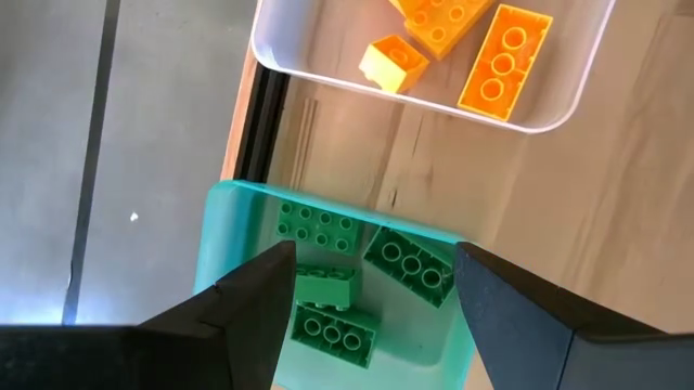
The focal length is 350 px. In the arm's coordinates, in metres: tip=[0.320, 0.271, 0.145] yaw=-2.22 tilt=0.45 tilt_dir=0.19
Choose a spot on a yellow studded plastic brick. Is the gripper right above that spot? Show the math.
Yellow studded plastic brick: at (394, 65)
Where the gripper would land: (435, 213)
Gap right in the image ≈ -0.023 m
Gap up in the image ≈ 0.096 m
Image right, in the arm's axes = (cos(yaw), sin(yaw)) = (cos(-2.22), sin(-2.22)) = (-0.605, -0.797)
Image up, in the arm's axes = (-sin(yaw), cos(yaw)) = (0.797, -0.605)
Move = gap right × image right + gap up × image up = -0.023 × (-0.605, -0.797) + 0.096 × (0.797, -0.605) = (0.090, -0.040) m
New position = tip + move = (0.320, 0.271) + (0.090, -0.040) = (0.410, 0.231) m
Length of the move = √(0.090² + (-0.040)²) = 0.098 m
Lined up (within 0.02 m)? 0.098 ≥ 0.02, so no
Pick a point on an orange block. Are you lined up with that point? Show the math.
Orange block: at (518, 28)
Where the gripper would land: (435, 213)
Gap right in the image ≈ 0.050 m
Gap up in the image ≈ 0.113 m
Image right, in the arm's axes = (cos(yaw), sin(yaw)) = (cos(-2.22), sin(-2.22)) = (-0.605, -0.797)
Image up, in the arm's axes = (-sin(yaw), cos(yaw)) = (0.797, -0.605)
Move = gap right × image right + gap up × image up = 0.050 × (-0.605, -0.797) + 0.113 × (0.797, -0.605) = (0.060, -0.108) m
New position = tip + move = (0.320, 0.271) + (0.060, -0.108) = (0.380, 0.163) m
Length of the move = √(0.060² + (-0.108)²) = 0.124 m
Lined up (within 0.02 m)? 0.124 ≥ 0.02, so no
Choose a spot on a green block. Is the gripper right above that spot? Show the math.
Green block: at (338, 332)
Where the gripper would land: (435, 213)
Gap right in the image ≈ -0.067 m
Gap up in the image ≈ -0.090 m
Image right, in the arm's axes = (cos(yaw), sin(yaw)) = (cos(-2.22), sin(-2.22)) = (-0.605, -0.797)
Image up, in the arm's axes = (-sin(yaw), cos(yaw)) = (0.797, -0.605)
Move = gap right × image right + gap up × image up = -0.067 × (-0.605, -0.797) + (-0.090) × (0.797, -0.605) = (-0.031, 0.108) m
New position = tip + move = (0.320, 0.271) + (-0.031, 0.108) = (0.289, 0.379) m
Length of the move = √((-0.031)² + 0.108²) = 0.112 m
Lined up (within 0.02 m)? 0.112 ≥ 0.02, so no
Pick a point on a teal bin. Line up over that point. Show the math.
Teal bin: at (420, 356)
Where the gripper would land: (435, 213)
Gap right in the image ≈ -0.010 m
Gap up in the image ≈ -0.112 m
Image right, in the arm's axes = (cos(yaw), sin(yaw)) = (cos(-2.22), sin(-2.22)) = (-0.605, -0.797)
Image up, in the arm's axes = (-sin(yaw), cos(yaw)) = (0.797, -0.605)
Move = gap right × image right + gap up × image up = -0.010 × (-0.605, -0.797) + (-0.112) × (0.797, -0.605) = (-0.083, 0.076) m
New position = tip + move = (0.320, 0.271) + (-0.083, 0.076) = (0.237, 0.347) m
Length of the move = √((-0.083)² + 0.076²) = 0.113 m
Lined up to begin with (within 0.02 m)? 0.113 ≥ 0.02, so no
